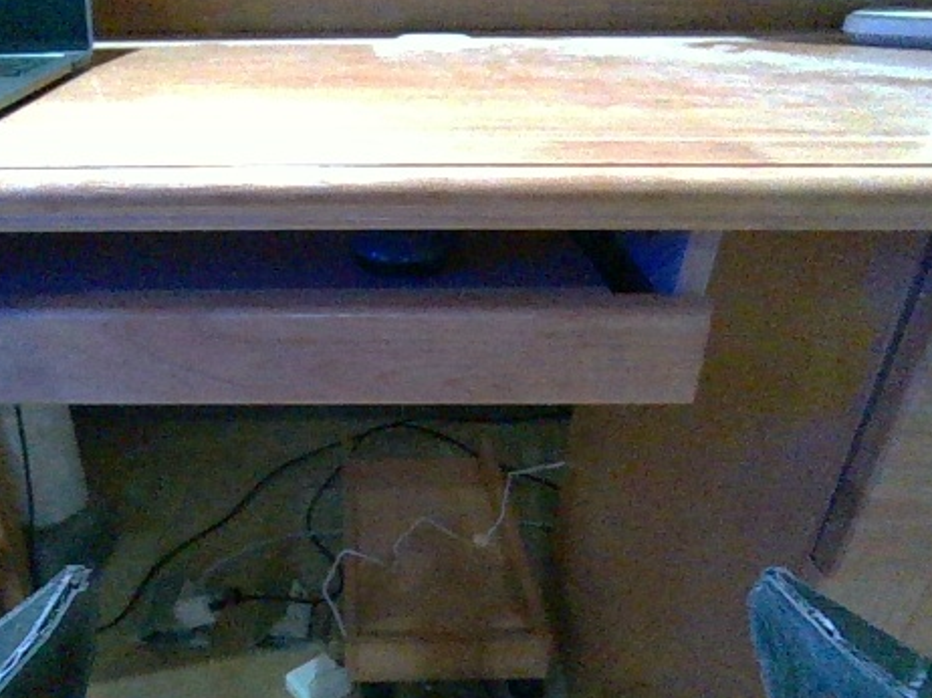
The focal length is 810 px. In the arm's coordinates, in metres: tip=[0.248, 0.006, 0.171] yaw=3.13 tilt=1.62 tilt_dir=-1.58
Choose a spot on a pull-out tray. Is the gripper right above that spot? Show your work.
Pull-out tray: pixel (212, 339)
Going straight down, the gripper lands at: (413, 686)
Error right in the image: about -0.071 m
Error up in the image: about 0.247 m
Image right, in the arm's axes = (cos(yaw), sin(yaw)) = (cos(3.13), sin(3.13)) = (-1.000, 0.012)
Image up, in the arm's axes = (-sin(yaw), cos(yaw)) = (-0.012, -1.000)
Move = error right * image right + error up * image up = -0.071 * (-1.000, 0.012) + 0.247 * (-0.012, -1.000) = (0.068, -0.248) m
Goal = tip + move = (0.248, 0.006) + (0.068, -0.248) = (0.316, -0.242) m
Length of the move = sqrt(0.068^2 + (-0.248)^2) = 0.257 m
Lined up (within 0.02 m)? 0.257 >= 0.02, so no
